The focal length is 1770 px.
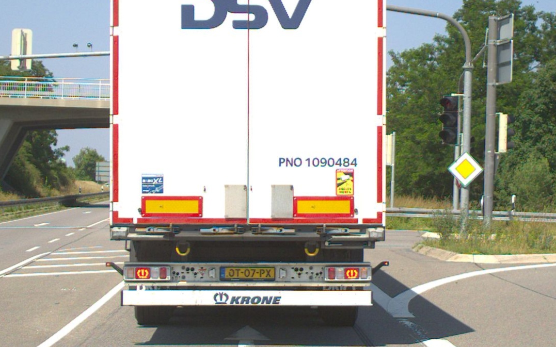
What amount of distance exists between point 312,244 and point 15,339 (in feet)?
14.2

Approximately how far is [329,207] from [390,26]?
174 centimetres

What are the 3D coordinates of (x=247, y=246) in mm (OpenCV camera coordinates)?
(-311, 745, 18207)

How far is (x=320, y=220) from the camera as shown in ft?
53.2

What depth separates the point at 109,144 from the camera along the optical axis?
54.1 feet

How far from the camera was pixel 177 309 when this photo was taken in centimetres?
1894

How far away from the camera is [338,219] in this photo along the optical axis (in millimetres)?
16291

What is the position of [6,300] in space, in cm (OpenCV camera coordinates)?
(-334, 156, 2172)

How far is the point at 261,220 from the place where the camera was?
16.2m

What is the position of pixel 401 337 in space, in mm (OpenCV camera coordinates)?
(1193, 1583, 17086)

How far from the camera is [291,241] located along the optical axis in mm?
19729

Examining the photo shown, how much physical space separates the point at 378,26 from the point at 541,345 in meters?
3.33

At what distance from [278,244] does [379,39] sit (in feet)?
13.6

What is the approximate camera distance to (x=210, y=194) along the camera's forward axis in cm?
1635

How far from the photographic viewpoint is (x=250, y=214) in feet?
53.3

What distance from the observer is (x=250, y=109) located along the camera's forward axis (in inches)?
656

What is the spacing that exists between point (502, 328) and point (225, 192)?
3.72 meters
